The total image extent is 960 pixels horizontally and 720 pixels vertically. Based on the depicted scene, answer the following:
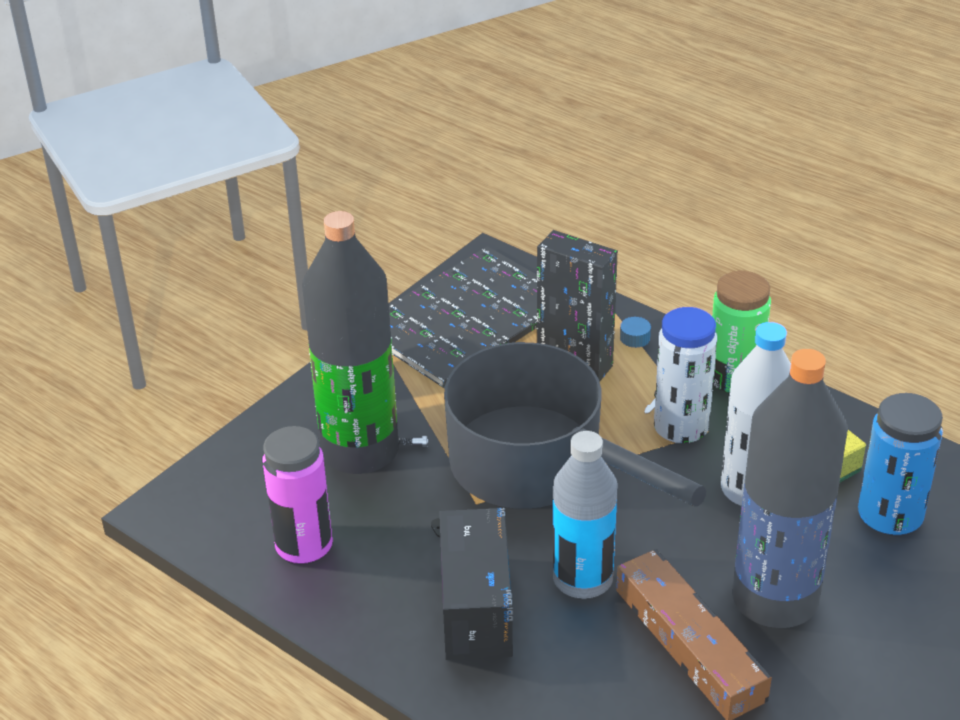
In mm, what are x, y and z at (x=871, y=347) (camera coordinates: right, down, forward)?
(816, -26, 3406)

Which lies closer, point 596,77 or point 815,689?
point 815,689

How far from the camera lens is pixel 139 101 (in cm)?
333.9

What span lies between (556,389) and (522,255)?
1.028 ft

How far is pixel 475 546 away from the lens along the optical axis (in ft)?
5.301

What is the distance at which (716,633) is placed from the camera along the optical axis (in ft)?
5.160

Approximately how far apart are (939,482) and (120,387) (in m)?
2.009

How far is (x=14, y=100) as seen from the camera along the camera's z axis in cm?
396.4

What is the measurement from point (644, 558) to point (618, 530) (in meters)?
0.087

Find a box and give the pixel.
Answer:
(476,584)

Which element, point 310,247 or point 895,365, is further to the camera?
point 310,247

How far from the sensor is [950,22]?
14.648 feet

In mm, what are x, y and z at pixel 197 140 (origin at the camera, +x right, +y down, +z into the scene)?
(-556, -432, 3220)

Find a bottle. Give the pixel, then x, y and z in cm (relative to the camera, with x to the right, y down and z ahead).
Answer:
(789,497), at (28.6, 12.7, 151.0)

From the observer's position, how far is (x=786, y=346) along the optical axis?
11.202ft

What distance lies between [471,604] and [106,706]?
1.367 m

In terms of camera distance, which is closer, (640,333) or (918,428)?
(918,428)

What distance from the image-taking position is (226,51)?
4.179 meters

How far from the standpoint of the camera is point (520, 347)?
182.8 cm
